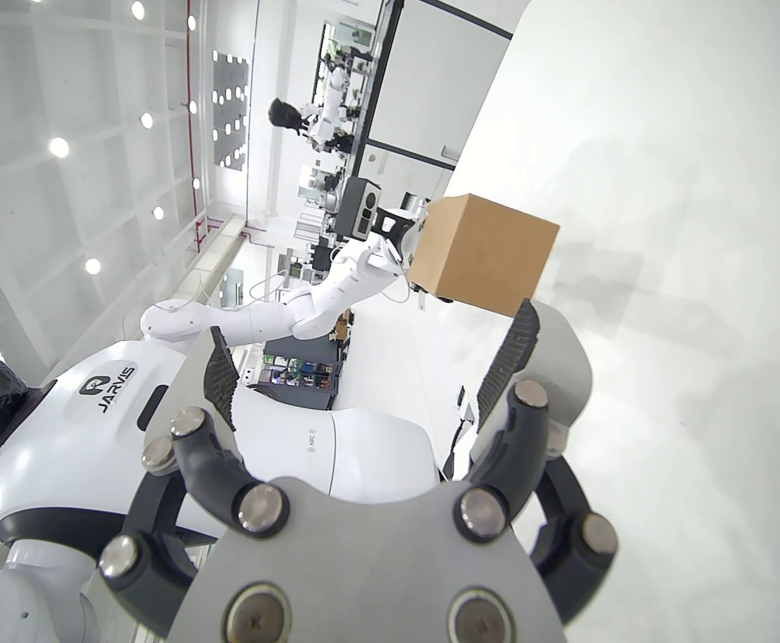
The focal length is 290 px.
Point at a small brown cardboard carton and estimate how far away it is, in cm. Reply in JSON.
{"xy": [483, 253], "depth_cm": 22.6}
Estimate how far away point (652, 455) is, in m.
0.220
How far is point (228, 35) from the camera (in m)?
5.407
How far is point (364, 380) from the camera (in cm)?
361.4
